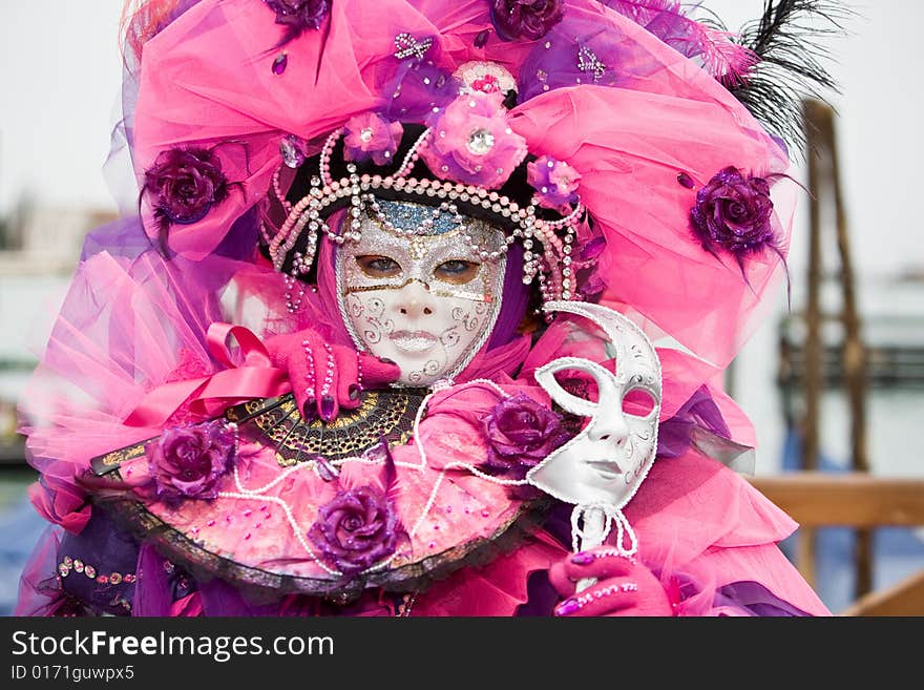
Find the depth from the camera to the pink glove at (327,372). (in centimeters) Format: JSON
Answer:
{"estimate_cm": 161}
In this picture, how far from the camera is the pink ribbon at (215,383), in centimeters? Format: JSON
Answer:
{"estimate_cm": 159}
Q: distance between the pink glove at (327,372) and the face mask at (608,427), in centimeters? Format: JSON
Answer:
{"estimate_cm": 31}
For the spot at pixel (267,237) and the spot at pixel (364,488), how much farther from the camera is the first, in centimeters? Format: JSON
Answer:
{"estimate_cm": 23}
